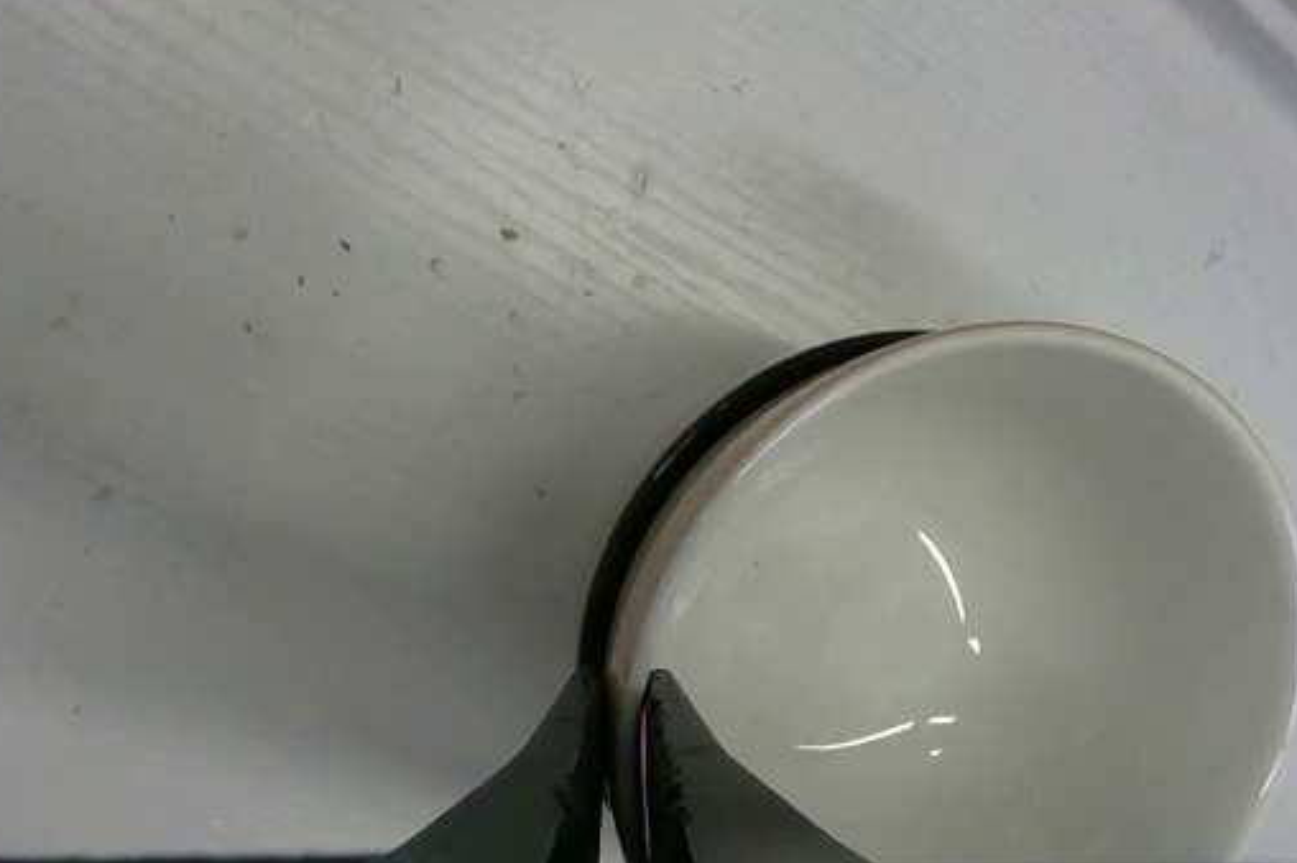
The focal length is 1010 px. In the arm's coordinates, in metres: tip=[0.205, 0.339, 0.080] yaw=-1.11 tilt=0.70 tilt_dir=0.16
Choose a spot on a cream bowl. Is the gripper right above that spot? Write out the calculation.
Cream bowl: at (974, 619)
Where the gripper would land: (626, 678)
Offset right in the image ≈ 0.072 m
Offset up in the image ≈ -0.002 m
Image right, in the arm's axes = (cos(yaw), sin(yaw)) = (cos(-1.11), sin(-1.11)) = (0.445, -0.896)
Image up, in the arm's axes = (-sin(yaw), cos(yaw)) = (0.896, 0.445)
Move = offset right × image right + offset up × image up = 0.072 × (0.445, -0.896) + (-0.002) × (0.896, 0.445) = (0.030, -0.065) m
New position = tip + move = (0.205, 0.339) + (0.030, -0.065) = (0.235, 0.274) m
Distance to move = √(0.030² + (-0.065)²) = 0.072 m
Lined up (within 0.02 m)? 0.072 ≥ 0.02, so no
